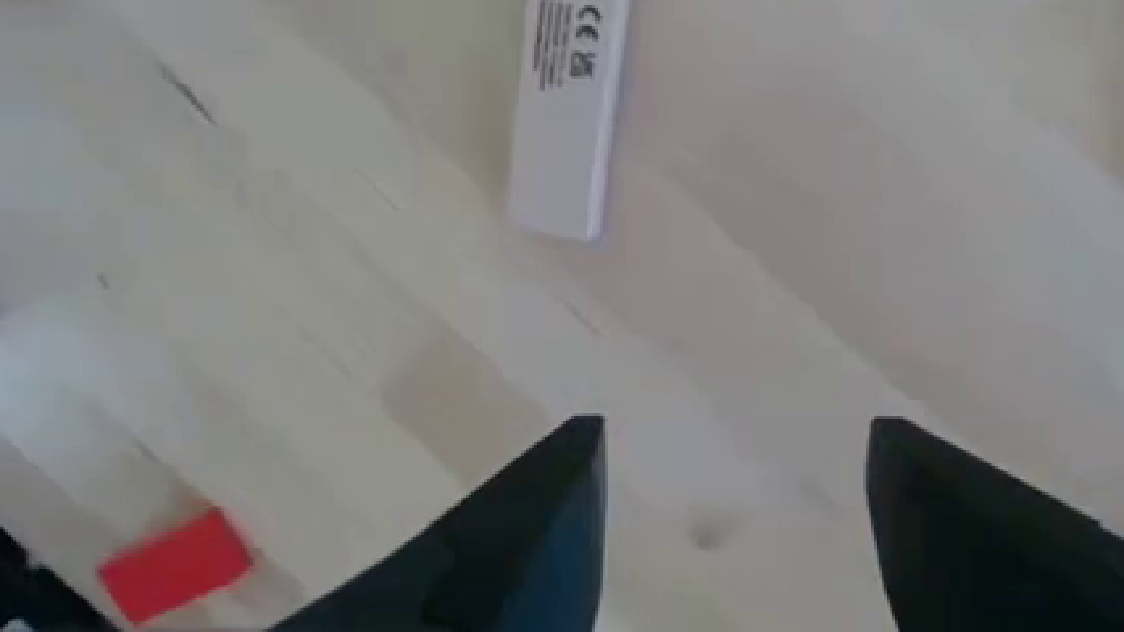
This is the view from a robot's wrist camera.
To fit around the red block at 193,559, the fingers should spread 29 mm.
